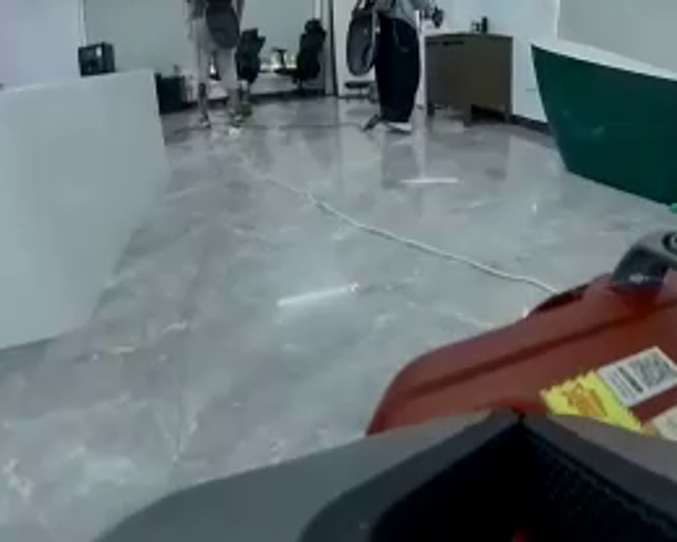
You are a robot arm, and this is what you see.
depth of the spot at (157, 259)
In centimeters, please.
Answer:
Depth: 136.4 cm.
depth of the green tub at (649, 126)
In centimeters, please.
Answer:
Depth: 113.0 cm.
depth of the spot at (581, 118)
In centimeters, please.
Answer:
Depth: 144.2 cm.
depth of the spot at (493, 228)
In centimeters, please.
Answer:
Depth: 123.1 cm.
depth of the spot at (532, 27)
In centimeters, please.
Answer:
Depth: 254.7 cm.
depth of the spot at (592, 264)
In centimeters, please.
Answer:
Depth: 93.5 cm.
